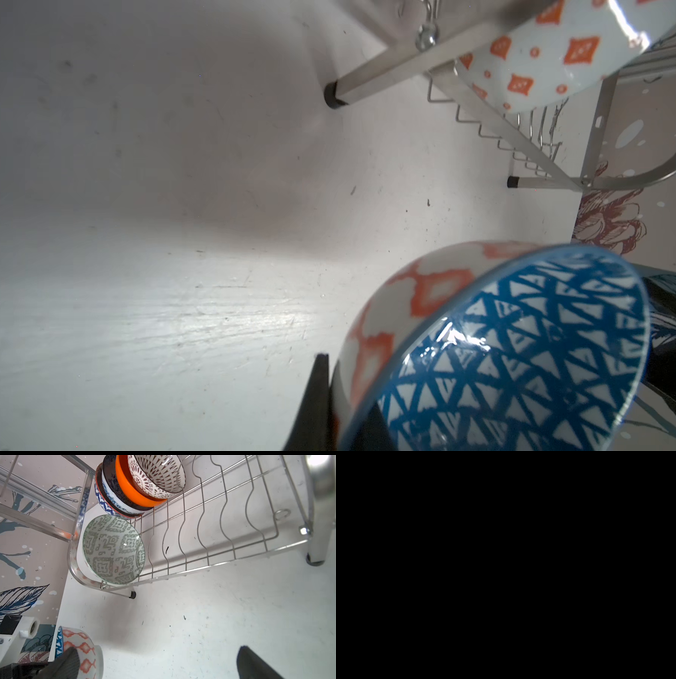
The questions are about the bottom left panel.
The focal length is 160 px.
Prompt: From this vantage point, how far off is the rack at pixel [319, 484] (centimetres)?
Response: Estimated at 9.9 centimetres.

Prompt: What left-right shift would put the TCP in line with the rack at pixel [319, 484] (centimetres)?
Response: From here, 10.1 centimetres right.

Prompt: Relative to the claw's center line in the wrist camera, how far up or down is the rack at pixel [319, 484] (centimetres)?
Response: The rack at pixel [319, 484] is 8.4 centimetres up.

